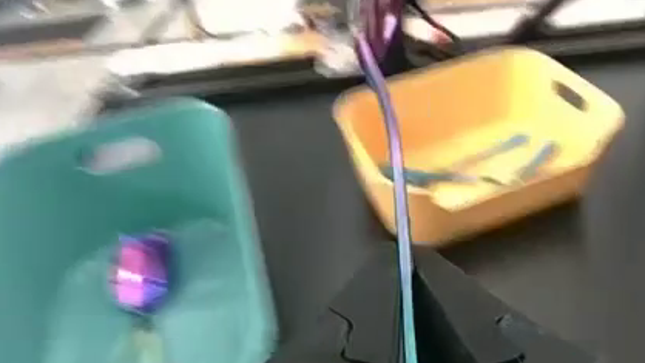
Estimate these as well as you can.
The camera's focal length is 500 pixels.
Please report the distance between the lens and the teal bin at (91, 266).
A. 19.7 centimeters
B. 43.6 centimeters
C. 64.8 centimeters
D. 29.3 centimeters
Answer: B
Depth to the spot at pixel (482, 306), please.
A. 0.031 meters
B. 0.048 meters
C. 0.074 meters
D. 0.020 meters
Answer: C
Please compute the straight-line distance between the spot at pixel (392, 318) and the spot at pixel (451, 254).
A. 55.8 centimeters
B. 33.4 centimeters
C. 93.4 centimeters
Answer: B
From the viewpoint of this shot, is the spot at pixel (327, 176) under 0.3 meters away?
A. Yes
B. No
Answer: B
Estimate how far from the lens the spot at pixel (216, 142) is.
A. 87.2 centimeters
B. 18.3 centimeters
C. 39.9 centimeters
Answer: C
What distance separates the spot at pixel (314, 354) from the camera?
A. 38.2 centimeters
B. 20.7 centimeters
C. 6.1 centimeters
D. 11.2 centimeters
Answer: C
